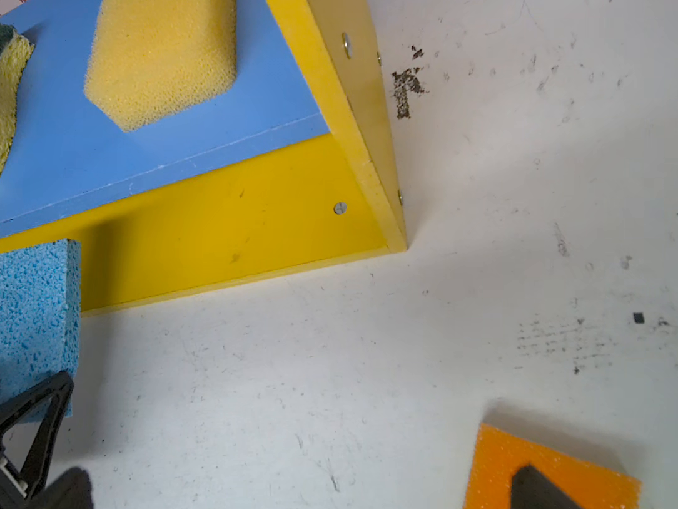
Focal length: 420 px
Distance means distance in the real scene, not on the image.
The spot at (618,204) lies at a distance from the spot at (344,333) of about 18.1 centimetres.
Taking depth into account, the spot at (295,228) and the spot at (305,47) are 18.2 centimetres apart.
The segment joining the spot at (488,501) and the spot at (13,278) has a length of 34.3 centimetres.
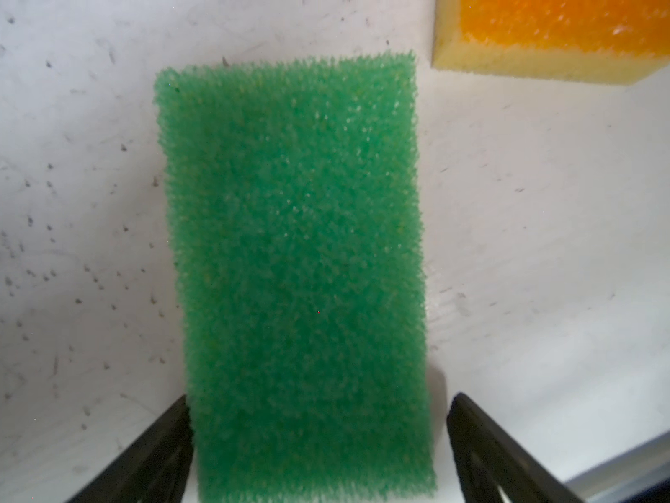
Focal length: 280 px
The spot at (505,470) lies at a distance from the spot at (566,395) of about 5.5 centimetres.
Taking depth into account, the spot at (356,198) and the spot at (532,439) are 10.6 centimetres apart.
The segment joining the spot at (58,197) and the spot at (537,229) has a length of 16.0 centimetres.
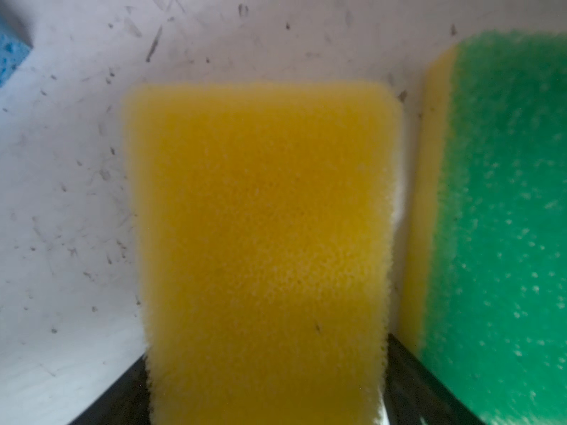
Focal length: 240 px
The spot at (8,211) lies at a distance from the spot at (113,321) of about 5.4 centimetres.
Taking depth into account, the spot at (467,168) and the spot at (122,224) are 11.5 centimetres apart.
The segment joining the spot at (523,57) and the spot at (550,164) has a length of 2.8 centimetres.
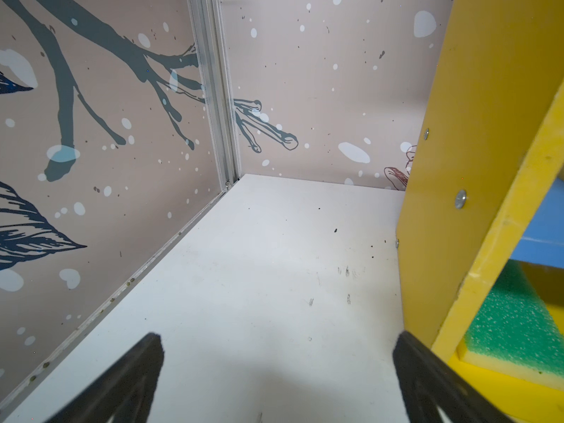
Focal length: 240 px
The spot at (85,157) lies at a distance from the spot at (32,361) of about 21.3 centimetres.
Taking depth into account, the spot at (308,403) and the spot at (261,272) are 13.4 centimetres apart.
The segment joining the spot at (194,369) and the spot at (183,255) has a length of 14.6 centimetres.
